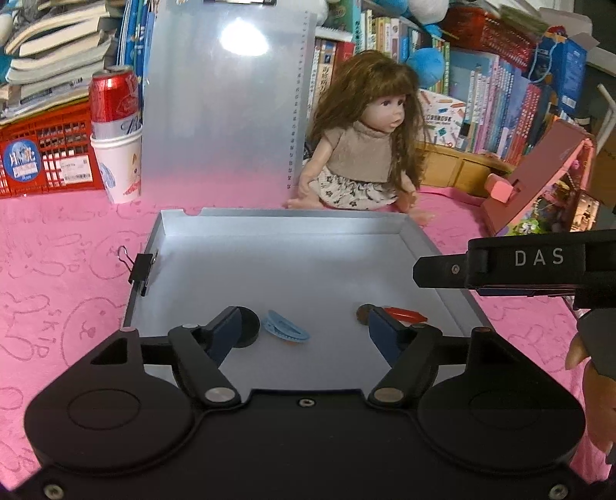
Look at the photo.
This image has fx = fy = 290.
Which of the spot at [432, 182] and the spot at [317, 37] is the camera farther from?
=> the spot at [432, 182]
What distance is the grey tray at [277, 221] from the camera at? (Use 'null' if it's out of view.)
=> 32 centimeters
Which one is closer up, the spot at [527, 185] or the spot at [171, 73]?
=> the spot at [171, 73]
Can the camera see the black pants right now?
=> no
